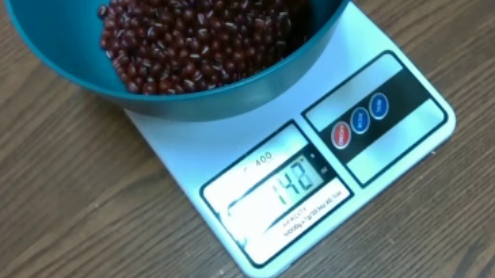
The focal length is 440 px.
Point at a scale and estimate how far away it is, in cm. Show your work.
Position in the image: (281, 168)
Edges: (192, 201), (398, 49)
Apparent size = √((398 - 192)² + (201 - 49)²) = 256 px
True size ≈ 15.1 cm
Distance from the camera = focal length · true size / apparent size = 440 · 15.1 / 256 = 26.0 cm
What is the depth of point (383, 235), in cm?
25.1
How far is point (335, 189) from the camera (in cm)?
24.5
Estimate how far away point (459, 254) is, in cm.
24.5
